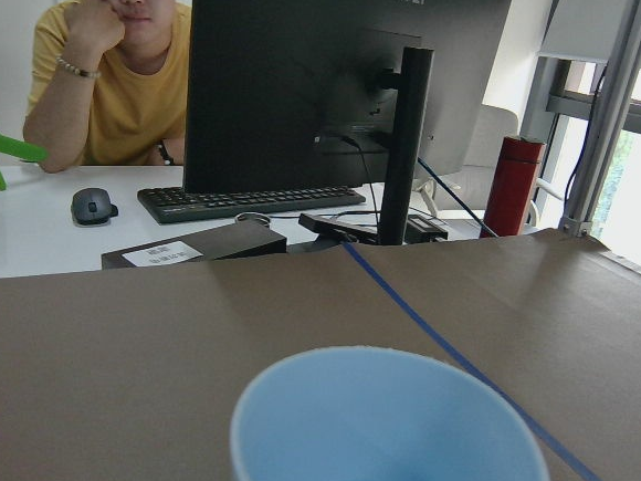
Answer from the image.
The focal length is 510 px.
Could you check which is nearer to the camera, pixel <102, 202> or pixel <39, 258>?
pixel <39, 258>
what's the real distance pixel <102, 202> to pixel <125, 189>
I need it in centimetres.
around 15.5 centimetres
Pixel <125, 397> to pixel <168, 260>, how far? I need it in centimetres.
around 26.6 centimetres
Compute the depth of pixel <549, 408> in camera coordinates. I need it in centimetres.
around 39.3 centimetres
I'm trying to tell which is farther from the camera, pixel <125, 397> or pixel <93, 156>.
pixel <93, 156>
